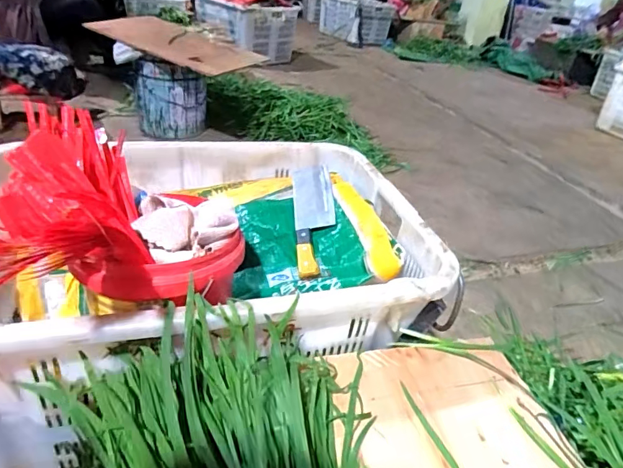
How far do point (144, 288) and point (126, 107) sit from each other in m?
1.558

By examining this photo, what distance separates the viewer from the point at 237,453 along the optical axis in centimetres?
42.6

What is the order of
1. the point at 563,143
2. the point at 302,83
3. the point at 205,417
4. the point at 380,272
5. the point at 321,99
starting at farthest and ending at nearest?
the point at 302,83 → the point at 563,143 → the point at 321,99 → the point at 380,272 → the point at 205,417

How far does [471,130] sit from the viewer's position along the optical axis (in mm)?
1991

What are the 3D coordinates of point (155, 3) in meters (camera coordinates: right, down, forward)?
(-0.708, -1.045, 2.025)

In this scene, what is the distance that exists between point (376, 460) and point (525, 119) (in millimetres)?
2078

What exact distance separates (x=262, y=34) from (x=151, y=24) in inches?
35.43

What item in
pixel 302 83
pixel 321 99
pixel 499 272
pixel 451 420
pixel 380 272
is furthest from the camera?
pixel 302 83

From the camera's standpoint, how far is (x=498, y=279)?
46.05 inches

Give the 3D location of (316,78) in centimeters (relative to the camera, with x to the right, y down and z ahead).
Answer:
(2.8, -82.8, 238.3)

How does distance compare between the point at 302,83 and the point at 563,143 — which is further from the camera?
the point at 302,83

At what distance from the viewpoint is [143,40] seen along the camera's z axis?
1.512 m

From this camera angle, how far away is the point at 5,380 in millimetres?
488

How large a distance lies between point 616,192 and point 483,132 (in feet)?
1.856

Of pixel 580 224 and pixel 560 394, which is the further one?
pixel 580 224

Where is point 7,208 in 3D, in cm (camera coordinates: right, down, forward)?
(-26.0, -2.2, 38.6)

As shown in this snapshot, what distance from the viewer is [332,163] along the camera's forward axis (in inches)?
35.30

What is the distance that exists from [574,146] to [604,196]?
0.356 m

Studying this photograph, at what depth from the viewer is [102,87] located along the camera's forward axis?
1.874m

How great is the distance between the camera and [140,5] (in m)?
2.116

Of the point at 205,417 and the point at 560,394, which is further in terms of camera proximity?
the point at 560,394

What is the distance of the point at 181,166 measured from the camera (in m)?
0.836

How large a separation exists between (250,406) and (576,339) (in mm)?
859
